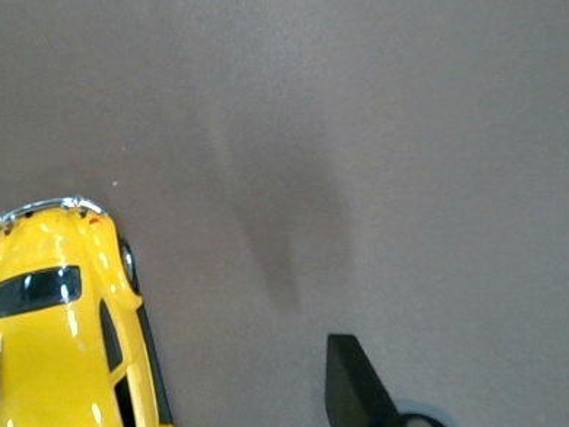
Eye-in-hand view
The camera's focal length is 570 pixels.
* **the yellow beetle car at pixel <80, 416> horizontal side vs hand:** left
